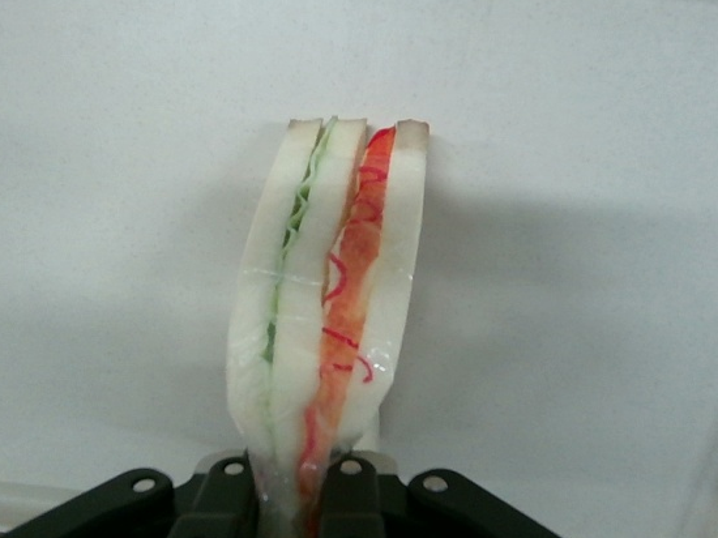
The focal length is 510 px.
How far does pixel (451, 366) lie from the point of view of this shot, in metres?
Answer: 0.215
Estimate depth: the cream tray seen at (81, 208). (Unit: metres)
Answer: 0.197
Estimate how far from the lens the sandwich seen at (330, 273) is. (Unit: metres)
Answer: 0.136
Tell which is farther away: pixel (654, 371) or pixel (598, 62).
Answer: pixel (654, 371)
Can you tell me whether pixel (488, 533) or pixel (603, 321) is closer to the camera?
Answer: pixel (488, 533)
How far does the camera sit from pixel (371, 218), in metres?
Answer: 0.146
